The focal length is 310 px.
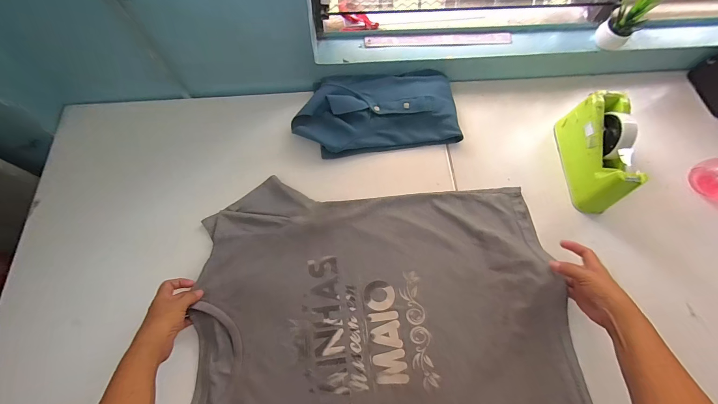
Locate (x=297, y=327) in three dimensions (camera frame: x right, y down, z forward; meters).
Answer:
(-0.099, 0.201, 0.492)

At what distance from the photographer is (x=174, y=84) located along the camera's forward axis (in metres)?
0.610

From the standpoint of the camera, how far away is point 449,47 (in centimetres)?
63.3

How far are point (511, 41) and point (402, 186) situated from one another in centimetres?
38.7

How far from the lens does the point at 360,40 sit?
62.6cm

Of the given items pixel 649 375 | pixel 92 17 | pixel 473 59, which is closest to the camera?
pixel 649 375

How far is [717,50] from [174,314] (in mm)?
1121

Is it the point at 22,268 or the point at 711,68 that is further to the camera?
the point at 711,68

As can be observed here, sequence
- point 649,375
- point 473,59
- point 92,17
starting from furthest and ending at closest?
point 473,59 → point 92,17 → point 649,375

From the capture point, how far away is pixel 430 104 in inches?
23.91

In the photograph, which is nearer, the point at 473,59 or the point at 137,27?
the point at 137,27

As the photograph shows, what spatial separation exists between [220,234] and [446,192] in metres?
0.414

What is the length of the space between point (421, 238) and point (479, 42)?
0.433 metres

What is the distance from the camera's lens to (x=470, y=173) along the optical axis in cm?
60.7

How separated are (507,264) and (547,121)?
31.1cm

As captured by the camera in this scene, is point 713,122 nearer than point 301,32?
No

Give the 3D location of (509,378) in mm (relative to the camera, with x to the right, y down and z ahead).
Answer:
(229, 269, 468)

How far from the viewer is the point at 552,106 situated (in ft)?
2.040

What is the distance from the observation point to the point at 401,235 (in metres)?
0.548

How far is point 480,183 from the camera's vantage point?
60.3cm

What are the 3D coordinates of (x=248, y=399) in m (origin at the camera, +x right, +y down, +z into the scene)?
(-0.163, 0.292, 0.454)

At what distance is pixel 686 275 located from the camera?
0.545 metres

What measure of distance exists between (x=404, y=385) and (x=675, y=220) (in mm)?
588
